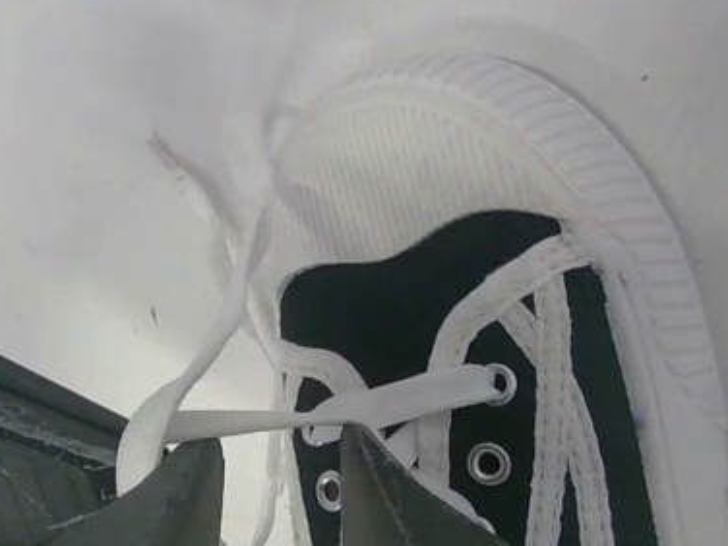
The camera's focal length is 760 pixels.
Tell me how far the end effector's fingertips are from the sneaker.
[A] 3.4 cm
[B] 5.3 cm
B
